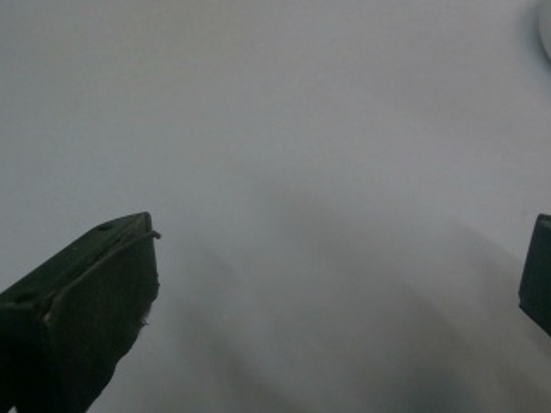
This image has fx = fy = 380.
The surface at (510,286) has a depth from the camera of 4.6 inches.
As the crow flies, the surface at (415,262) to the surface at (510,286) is 1.2 inches.
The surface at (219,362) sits 4.4 inches from the camera.
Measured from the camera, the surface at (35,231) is 5.7 inches away.
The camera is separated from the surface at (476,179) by 5.5 inches.
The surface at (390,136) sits 6.1 inches from the camera.
